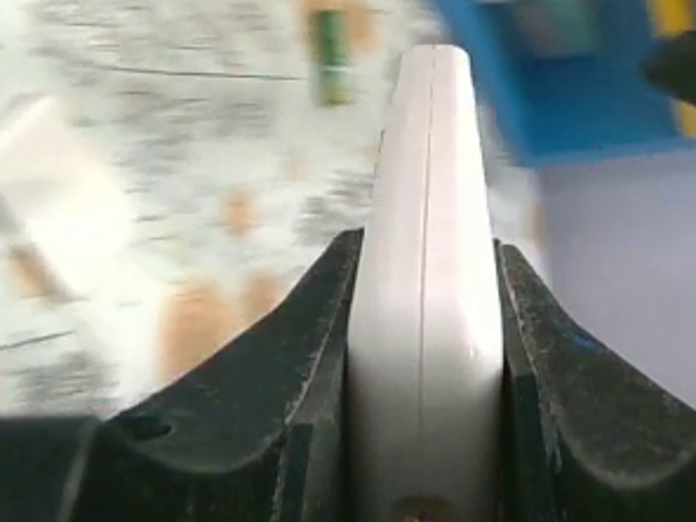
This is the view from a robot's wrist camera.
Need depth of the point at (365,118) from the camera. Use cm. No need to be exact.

45 centimeters

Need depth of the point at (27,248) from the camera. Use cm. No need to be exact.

25 centimeters

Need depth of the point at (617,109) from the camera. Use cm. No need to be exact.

67 centimeters

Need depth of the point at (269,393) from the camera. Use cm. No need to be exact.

9 centimeters

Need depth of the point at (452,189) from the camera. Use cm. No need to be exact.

12 centimeters

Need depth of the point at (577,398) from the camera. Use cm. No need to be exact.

8 centimeters

